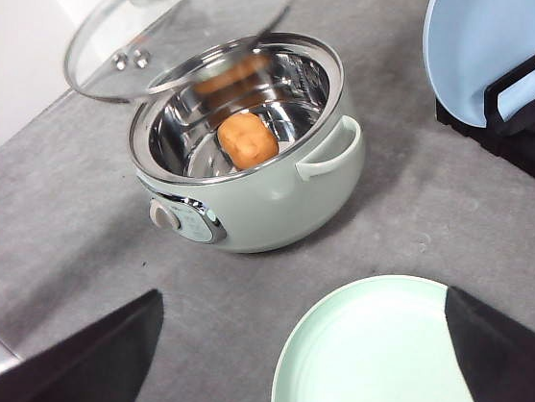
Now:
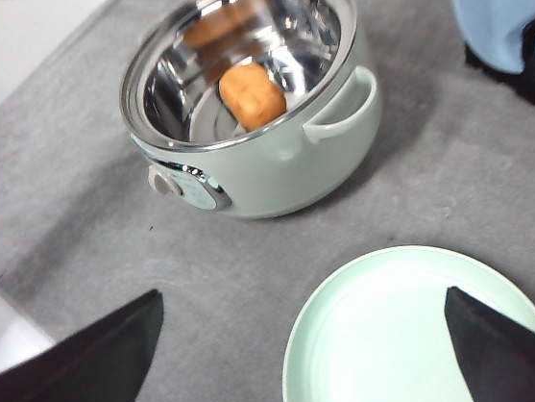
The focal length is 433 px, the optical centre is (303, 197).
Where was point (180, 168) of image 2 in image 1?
[181, 200]
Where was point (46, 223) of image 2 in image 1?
[38, 259]
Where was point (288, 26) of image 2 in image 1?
[283, 83]
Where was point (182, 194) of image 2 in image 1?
[179, 227]
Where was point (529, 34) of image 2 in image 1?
[491, 94]
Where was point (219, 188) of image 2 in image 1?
[216, 220]
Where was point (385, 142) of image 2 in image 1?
[367, 186]
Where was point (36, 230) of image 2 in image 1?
[27, 266]
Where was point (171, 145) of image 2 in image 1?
[174, 179]
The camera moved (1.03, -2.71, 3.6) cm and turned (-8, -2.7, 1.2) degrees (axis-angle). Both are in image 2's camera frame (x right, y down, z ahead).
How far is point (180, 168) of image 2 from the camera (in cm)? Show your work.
Match in image 1: (181, 200)
Lens distortion: small
Without the rotation = (181, 200) rotated by (8, 2.7, -1.2) degrees = (201, 142)
Parallax in y = 142 - 168 = -26 px
Pixels from centre = 142 - 197 = -55 px
Depth = (focal length * move down - pixels from centre * move ahead) / parallax = (433 * (-2.71) - (-55) * 3.6) / (-26) = (-1173.43 - (-198)) / (-26) = -975.43 / (-26) = 37.5 cm
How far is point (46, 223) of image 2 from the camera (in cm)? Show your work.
Match in image 1: (38, 259)
Lens distortion: small
Without the rotation = (38, 259) rotated by (8, 2.7, -1.2) degrees = (69, 202)
Parallax in x = 69 - 46 = 23 px
Pixels from centre = 69 - 303 = -234 px
Depth = (focal length * move right - pixels from centre * move ahead) / parallax = (433 * 1.03 - (-234) * 3.6) / 23 = (445.99 - (-842.4)) / 23 = 1288.39 / 23 = 56.0 cm
